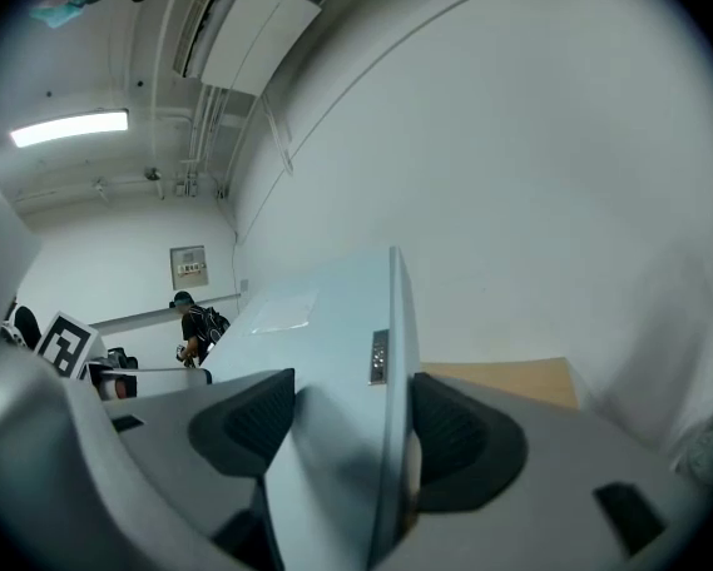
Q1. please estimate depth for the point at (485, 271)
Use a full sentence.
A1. In this image, the depth of the point at (485, 271) is roughly 523 mm.

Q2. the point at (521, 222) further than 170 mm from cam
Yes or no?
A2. yes

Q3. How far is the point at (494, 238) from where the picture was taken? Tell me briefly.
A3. The point at (494, 238) sits 486 mm from the camera.

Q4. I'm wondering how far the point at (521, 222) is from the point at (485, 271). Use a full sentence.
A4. The point at (485, 271) and the point at (521, 222) are 180 mm apart.

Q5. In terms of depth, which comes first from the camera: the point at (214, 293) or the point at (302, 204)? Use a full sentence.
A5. Comparing the point at (214, 293) and the point at (302, 204), the smaller distance from the camera belongs to the point at (302, 204).

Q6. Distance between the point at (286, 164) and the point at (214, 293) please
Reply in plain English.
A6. Straight-line distance, the point at (286, 164) to the point at (214, 293): 1941 mm.

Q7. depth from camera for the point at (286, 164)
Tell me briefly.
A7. The point at (286, 164) is at a depth of 1174 mm.

